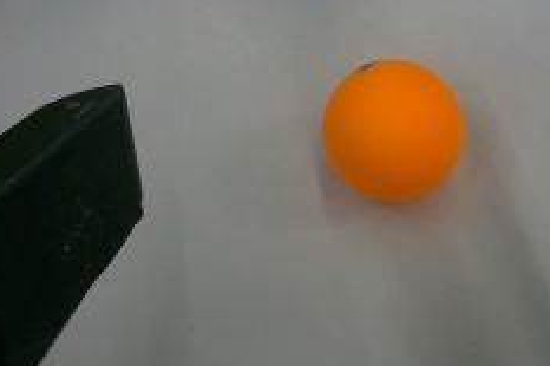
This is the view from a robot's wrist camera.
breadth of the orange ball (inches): 1.5
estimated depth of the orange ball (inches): 5.2
